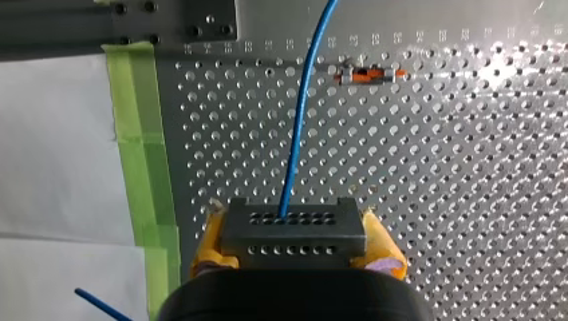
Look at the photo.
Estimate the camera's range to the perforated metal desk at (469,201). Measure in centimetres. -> Roughly 40.8 cm
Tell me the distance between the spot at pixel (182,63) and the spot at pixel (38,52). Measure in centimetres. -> Roughly 15.5 cm
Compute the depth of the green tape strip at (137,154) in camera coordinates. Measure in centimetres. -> Roughly 42.8 cm
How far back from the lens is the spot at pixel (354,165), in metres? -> Roughly 0.409 m
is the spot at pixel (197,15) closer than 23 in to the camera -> Yes
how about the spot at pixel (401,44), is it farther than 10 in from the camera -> Yes
